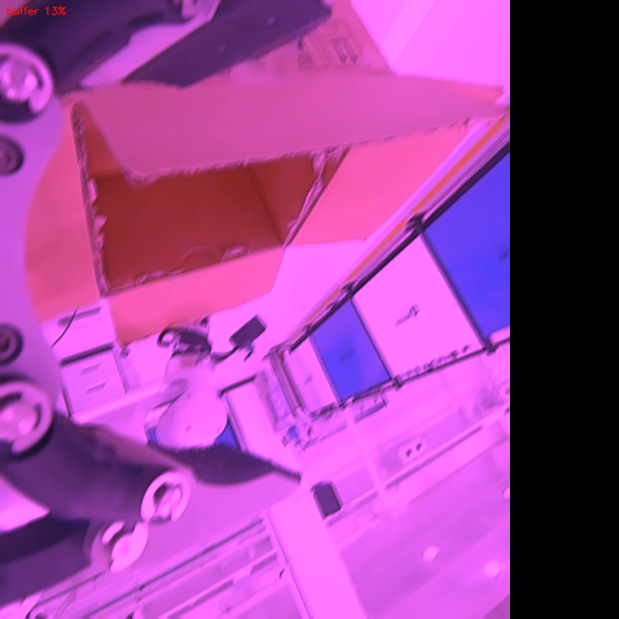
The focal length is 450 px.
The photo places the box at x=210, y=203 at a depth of 0.6 meters.
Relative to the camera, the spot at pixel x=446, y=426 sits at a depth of 6.7 meters.
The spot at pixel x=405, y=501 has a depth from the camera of 6.7 meters.
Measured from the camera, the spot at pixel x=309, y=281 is 3.8 meters away.
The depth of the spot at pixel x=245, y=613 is 6.8 meters.
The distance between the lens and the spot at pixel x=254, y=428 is 6.5 meters.
